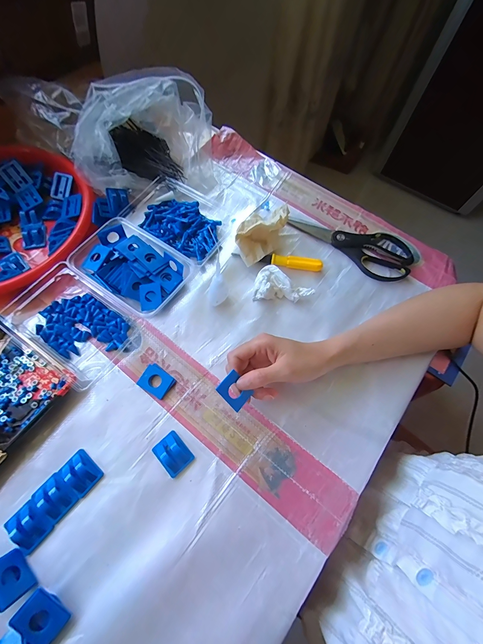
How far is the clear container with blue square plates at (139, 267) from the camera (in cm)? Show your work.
Edges: (94, 234), (173, 297)
Actual size across the line of sight ≈ 15.4 cm
Size in the image = sqrt((173 - 94)^2 + (297 - 234)^2) = 101 px
Focal length ≈ 270 px
Distance = focal length * actual size / size in the image = 270 * 15.4 / 101 = 41.2 cm
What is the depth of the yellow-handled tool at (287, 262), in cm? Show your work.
Edges: (262, 258), (322, 267)
Actual size across the line of sight ≈ 9.9 cm
Size in the image = sqrt((322 - 262)^2 + (267 - 258)^2) = 61 px
Distance = focal length * actual size / size in the image = 270 * 9.9 / 61 = 43.8 cm
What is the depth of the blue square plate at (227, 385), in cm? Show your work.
Edges: (224, 378), (246, 402)
Actual size across the line of sight ≈ 3.8 cm
Size in the image = sqrt((246 - 224)^2 + (402 - 378)^2) = 33 px
Distance = focal length * actual size / size in the image = 270 * 3.8 / 33 = 31.1 cm
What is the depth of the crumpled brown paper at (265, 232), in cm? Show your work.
Edges: (235, 243), (288, 211)
Actual size across the line of sight ≈ 9.9 cm
Size in the image = sqrt((288 - 235)^2 + (243 - 211)^2) = 62 px
Distance = focal length * actual size / size in the image = 270 * 9.9 / 62 = 43.1 cm
